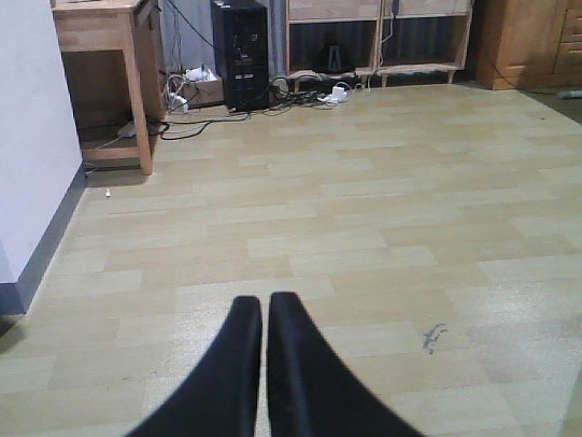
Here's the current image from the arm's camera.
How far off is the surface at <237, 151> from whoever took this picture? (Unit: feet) Maybe 8.8 ft.
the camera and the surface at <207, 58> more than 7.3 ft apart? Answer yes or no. yes
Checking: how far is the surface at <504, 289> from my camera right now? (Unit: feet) The camera is 5.4 ft from the surface at <504, 289>.
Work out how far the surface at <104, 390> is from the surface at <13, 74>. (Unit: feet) Best guess: 3.2 ft.
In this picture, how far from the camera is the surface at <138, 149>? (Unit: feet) Approximately 7.8 ft.
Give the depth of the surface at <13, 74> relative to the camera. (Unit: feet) 5.2 ft from the camera.
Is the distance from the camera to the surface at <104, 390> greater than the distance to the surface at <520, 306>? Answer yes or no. no
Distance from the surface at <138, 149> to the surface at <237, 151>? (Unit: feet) Looks like 1.7 ft.
